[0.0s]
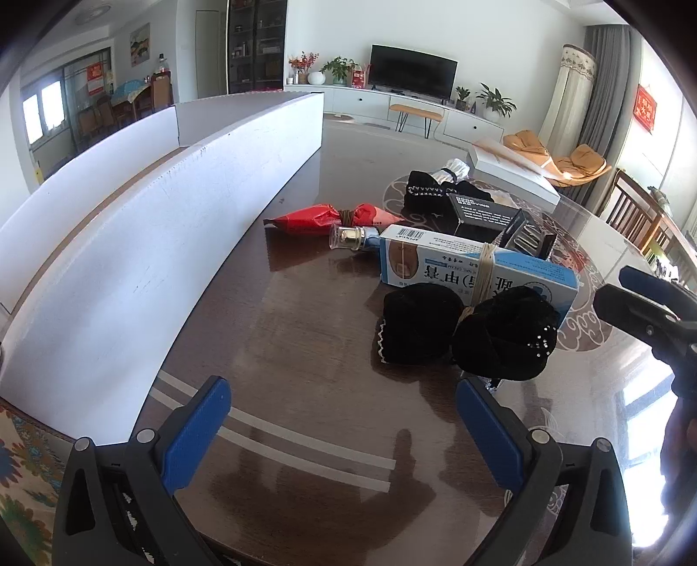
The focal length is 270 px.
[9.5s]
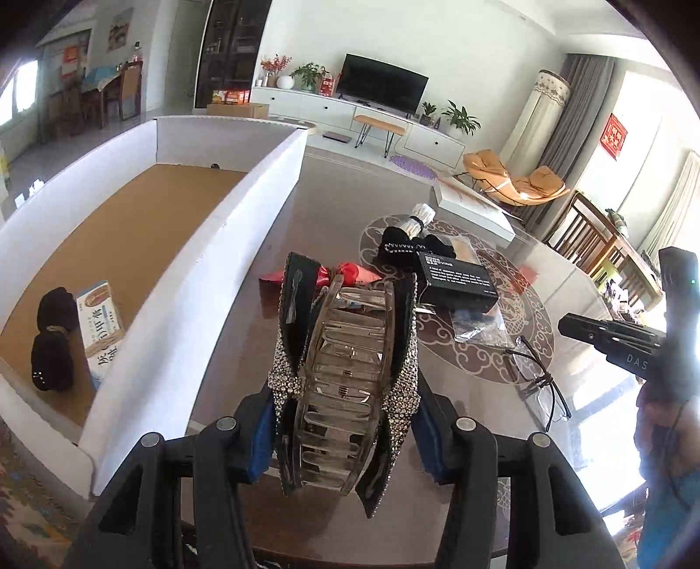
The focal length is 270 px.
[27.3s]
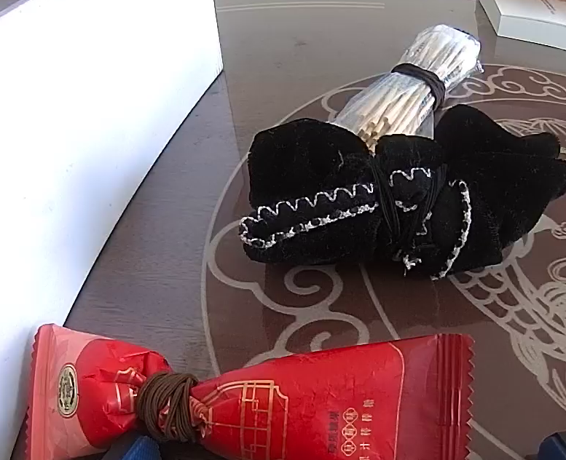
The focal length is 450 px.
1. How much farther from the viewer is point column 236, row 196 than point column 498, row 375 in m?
0.070
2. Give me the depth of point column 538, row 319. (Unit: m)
0.127
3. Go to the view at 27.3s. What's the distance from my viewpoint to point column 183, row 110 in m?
0.233
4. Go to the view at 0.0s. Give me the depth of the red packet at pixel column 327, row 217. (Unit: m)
0.236
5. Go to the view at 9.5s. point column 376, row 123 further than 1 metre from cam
Yes.
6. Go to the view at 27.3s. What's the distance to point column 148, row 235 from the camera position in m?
0.175
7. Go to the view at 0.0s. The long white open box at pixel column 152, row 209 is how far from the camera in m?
0.114
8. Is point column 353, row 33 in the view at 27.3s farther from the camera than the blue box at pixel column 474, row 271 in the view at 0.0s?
Yes.
